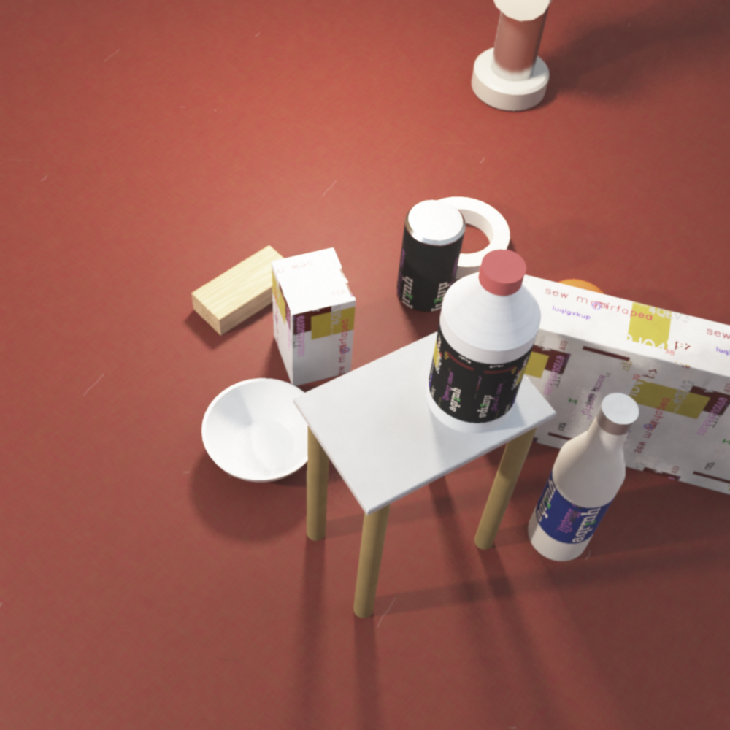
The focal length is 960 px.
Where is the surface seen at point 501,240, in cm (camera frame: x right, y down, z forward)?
(16.4, -15.0, 115.2)

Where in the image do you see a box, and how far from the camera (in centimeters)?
[313, 316], 95.2 centimeters

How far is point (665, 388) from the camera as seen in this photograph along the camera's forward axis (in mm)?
888

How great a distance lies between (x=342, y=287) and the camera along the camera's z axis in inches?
37.90

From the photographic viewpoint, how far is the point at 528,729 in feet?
2.772

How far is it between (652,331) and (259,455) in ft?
1.338

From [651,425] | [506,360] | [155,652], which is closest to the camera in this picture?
[506,360]

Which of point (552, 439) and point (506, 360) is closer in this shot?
point (506, 360)

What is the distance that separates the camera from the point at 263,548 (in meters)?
0.931

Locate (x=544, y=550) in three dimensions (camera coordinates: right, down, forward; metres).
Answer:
(0.175, 0.182, 0.935)

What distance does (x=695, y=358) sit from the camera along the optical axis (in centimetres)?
86.1

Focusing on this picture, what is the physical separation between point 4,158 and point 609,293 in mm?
779

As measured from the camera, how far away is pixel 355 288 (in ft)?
3.698

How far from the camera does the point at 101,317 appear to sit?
42.64 inches

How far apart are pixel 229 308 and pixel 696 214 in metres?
0.614

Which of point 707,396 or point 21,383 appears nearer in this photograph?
point 707,396

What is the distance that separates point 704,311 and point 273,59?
2.266 feet

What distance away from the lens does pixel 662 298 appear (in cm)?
114.4
